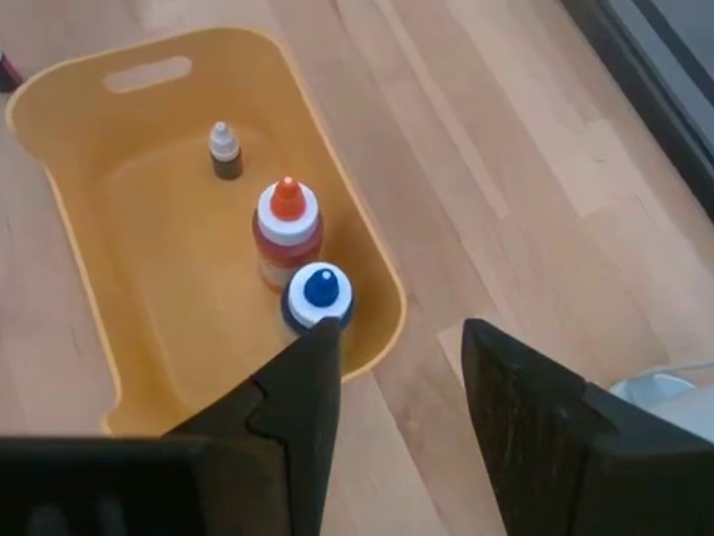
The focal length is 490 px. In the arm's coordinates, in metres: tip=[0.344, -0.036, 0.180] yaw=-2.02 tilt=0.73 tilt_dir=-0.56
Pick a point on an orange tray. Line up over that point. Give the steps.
Orange tray: pixel (185, 305)
Spot straight below the gripper: (347, 416)
Offset right in the picture ≈ -0.099 m
Offset up in the picture ≈ 0.062 m
Picture right, in the arm's axes = (cos(yaw), sin(yaw)) = (cos(-2.02), sin(-2.02)) = (-0.434, -0.901)
Picture up, in the arm's axes = (-sin(yaw), cos(yaw)) = (0.901, -0.434)
Move = offset right × picture right + offset up × picture up = -0.099 × (-0.434, -0.901) + 0.062 × (0.901, -0.434) = (0.099, 0.062) m
Goal = tip + move = (0.344, -0.036) + (0.099, 0.062) = (0.443, 0.026) m
Length of the move = √(0.099² + 0.062²) = 0.117 m
Lined up before the move (within 0.02 m)? 0.117 ≥ 0.02, so no
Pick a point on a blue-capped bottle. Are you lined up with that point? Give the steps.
Blue-capped bottle: pixel (317, 295)
Spot straight below the gripper: (347, 416)
Offset right in the picture ≈ -0.020 m
Offset up in the picture ≈ 0.041 m
Picture right, in the arm's axes = (cos(yaw), sin(yaw)) = (cos(-2.02), sin(-2.02)) = (-0.434, -0.901)
Picture up, in the arm's axes = (-sin(yaw), cos(yaw)) = (0.901, -0.434)
Move = offset right × picture right + offset up × picture up = -0.020 × (-0.434, -0.901) + 0.041 × (0.901, -0.434) = (0.046, 0.000) m
Goal = tip + move = (0.344, -0.036) + (0.046, 0.000) = (0.390, -0.036) m
Length of the move = √(0.046² + 0.000²) = 0.046 m
Lined up (within 0.02 m)? 0.046 ≥ 0.02, so no
